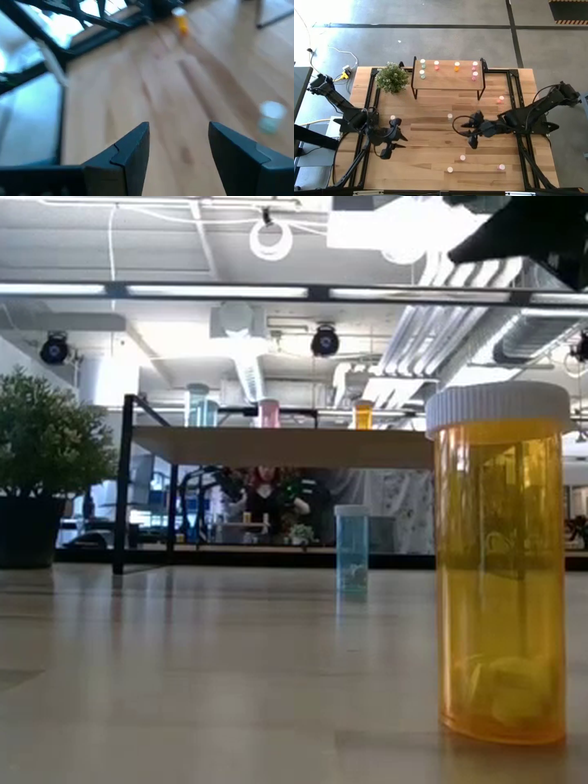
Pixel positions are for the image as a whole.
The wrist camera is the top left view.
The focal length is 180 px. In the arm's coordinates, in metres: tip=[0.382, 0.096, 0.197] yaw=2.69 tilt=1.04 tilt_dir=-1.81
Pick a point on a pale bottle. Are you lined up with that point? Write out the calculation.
Pale bottle: at (270, 116)
Where the gripper would land if it went straight down: (217, 187)
Gap right in the picture ≈ 0.089 m
Gap up in the picture ≈ 0.072 m
Picture right, in the arm's axes = (cos(yaw), sin(yaw)) = (cos(2.69), sin(2.69)) = (-0.900, 0.436)
Picture up, in the arm's axes = (-sin(yaw), cos(yaw)) = (-0.436, -0.900)
Move = gap right × picture right + gap up × picture up = 0.089 × (-0.900, 0.436) + 0.072 × (-0.436, -0.900) = (-0.111, -0.026) m
Goal = tip + move = (0.382, 0.096) + (-0.111, -0.026) = (0.271, 0.070) m
Length of the move = √((-0.111)² + (-0.026)²) = 0.114 m
Lined up (within 0.02 m)? 0.114 ≥ 0.02, so no
